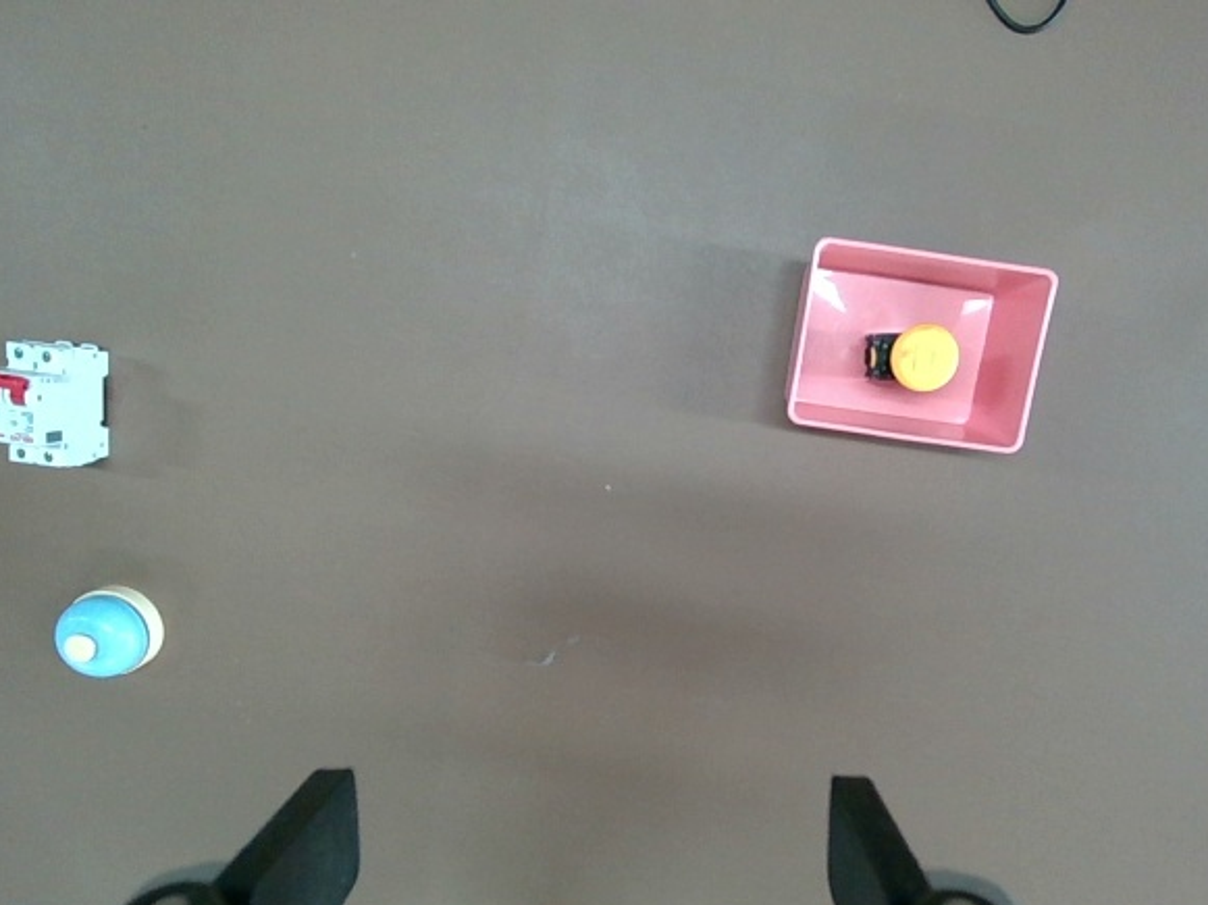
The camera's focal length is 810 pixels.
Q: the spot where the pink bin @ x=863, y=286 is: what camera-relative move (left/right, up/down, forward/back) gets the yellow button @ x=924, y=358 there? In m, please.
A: 0.016 to the left / 0.061 up / 0.072 forward
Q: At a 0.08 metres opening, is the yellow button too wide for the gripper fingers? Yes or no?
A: No
